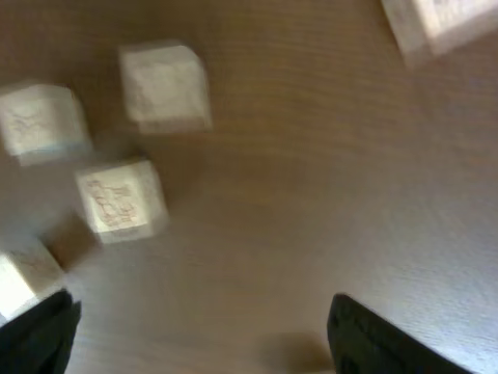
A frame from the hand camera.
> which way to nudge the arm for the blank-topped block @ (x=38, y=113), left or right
Left.
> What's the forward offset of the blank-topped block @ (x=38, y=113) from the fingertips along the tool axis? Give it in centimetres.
Roughly 9.5 cm.
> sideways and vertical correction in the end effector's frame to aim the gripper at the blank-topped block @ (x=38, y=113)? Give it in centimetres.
Left: 8.1 cm, then up: 3.4 cm.
